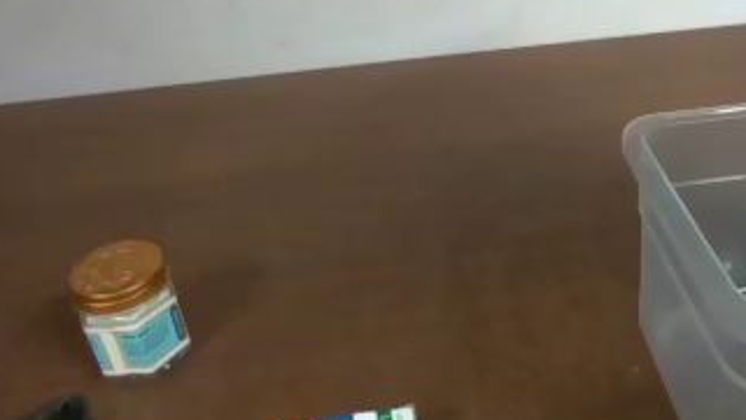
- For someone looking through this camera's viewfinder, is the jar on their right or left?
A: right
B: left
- B
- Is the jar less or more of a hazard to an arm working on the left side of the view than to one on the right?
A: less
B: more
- B
